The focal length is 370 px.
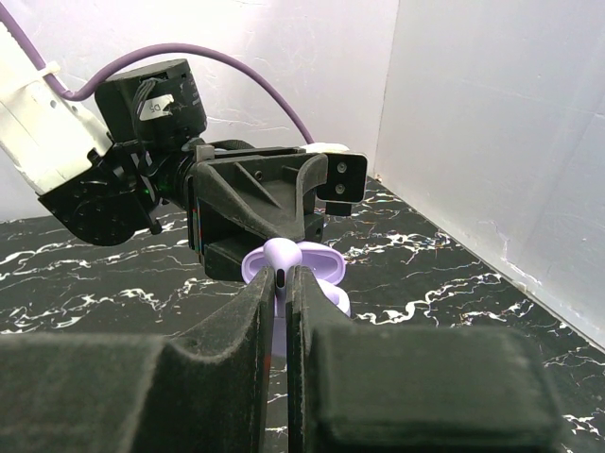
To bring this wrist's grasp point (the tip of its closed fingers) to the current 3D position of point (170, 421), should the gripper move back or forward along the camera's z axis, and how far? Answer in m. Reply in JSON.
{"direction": "back", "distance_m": 0.112}

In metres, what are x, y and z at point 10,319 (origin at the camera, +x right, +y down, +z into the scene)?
(-0.334, 0.102, 0.420)

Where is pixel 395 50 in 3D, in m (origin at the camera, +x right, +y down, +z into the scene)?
(0.183, -0.357, 0.733)

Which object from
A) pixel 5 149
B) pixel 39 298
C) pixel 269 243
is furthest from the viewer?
pixel 39 298

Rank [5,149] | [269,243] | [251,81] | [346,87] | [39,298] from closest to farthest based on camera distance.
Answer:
[269,243], [5,149], [39,298], [251,81], [346,87]

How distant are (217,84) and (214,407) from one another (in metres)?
0.675

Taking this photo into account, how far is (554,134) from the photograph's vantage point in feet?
1.580

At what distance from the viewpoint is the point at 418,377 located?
0.031 meters

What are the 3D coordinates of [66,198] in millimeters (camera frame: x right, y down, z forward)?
(-180, -24, 280)

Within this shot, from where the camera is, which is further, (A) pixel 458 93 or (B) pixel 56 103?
(A) pixel 458 93

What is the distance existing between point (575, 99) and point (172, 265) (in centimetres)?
56.4

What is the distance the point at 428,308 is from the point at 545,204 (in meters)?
0.220

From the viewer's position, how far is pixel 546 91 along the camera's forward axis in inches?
19.01

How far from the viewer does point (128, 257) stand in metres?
0.532

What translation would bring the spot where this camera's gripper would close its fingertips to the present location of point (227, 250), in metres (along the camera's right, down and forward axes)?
(-0.036, -0.005, 0.067)

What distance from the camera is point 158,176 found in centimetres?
29.9

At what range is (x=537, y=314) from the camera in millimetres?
473

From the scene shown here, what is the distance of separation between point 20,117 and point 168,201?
0.380ft

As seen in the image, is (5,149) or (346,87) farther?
(346,87)

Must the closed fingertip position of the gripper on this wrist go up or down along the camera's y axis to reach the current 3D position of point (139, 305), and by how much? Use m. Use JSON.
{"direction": "down", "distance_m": 0.075}

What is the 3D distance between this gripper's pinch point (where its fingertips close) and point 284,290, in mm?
8

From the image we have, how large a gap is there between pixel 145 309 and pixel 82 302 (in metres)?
0.079

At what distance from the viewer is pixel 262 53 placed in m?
0.653

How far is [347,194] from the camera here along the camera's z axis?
0.310m

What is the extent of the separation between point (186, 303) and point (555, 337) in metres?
0.448

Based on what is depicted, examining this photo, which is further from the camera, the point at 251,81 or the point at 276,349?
the point at 251,81

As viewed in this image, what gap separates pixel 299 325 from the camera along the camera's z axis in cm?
8.5
